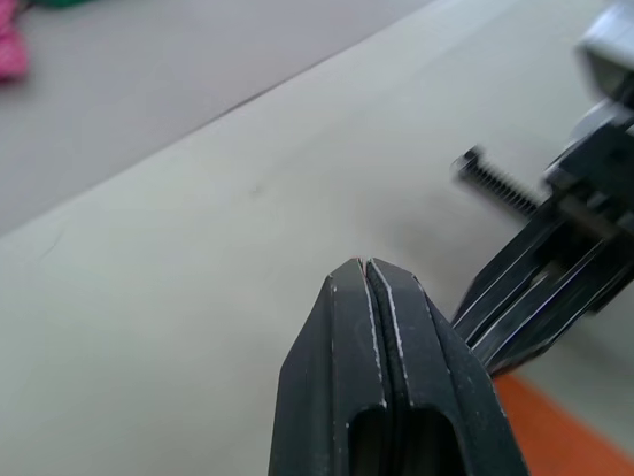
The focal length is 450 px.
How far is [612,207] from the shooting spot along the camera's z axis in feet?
0.422

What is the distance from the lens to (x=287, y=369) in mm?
69

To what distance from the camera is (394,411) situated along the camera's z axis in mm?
60

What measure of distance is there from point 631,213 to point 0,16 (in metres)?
0.471

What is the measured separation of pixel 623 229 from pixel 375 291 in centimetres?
9.4

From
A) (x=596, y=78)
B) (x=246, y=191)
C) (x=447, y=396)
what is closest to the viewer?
(x=447, y=396)

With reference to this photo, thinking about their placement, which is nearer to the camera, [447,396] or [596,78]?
[447,396]

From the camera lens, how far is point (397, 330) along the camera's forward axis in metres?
0.068

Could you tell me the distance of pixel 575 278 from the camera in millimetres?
137

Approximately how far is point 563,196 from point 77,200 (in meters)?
0.225

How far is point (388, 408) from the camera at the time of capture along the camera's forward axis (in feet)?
0.197

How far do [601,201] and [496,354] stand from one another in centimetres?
5.5

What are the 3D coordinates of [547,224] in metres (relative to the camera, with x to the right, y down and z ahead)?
(0.077, -0.004, 0.148)

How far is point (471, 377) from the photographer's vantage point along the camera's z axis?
0.210 ft

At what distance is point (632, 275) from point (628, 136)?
1.70 inches

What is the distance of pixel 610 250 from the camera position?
13.6 centimetres

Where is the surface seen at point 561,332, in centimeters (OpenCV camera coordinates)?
(7.5, 2.9, 13.5)

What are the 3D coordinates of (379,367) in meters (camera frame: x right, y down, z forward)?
(0.009, 0.018, 0.064)

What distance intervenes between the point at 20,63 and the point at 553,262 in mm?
365

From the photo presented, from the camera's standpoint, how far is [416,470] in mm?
61

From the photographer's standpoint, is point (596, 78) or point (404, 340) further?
point (596, 78)

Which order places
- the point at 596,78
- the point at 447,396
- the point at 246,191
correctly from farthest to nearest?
the point at 246,191
the point at 596,78
the point at 447,396

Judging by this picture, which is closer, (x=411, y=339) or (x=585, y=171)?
(x=411, y=339)
